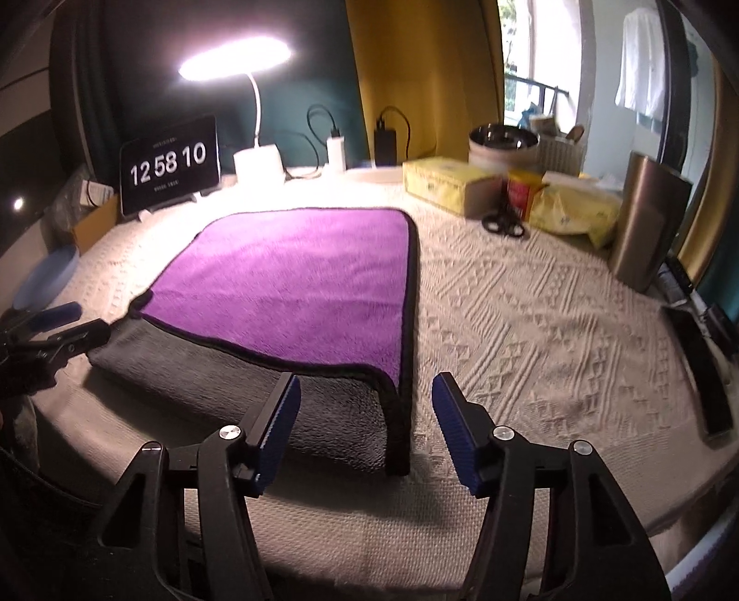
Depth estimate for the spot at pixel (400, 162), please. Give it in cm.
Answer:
around 46.5 cm
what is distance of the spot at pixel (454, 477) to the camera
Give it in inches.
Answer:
around 4.9 in
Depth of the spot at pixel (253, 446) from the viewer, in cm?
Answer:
around 6.7 cm
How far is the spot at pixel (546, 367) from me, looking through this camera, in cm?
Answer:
around 17.0 cm
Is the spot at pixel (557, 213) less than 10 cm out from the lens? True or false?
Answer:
false
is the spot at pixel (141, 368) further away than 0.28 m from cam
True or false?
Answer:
false
